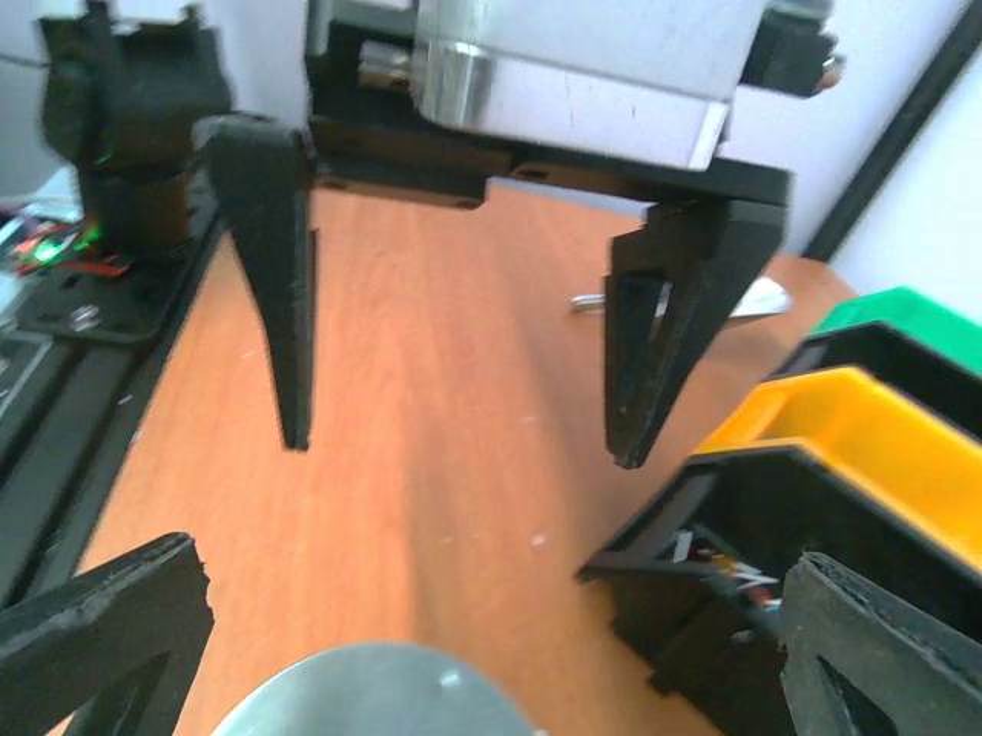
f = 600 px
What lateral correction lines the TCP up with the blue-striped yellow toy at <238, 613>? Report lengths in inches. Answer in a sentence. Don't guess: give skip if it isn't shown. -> skip
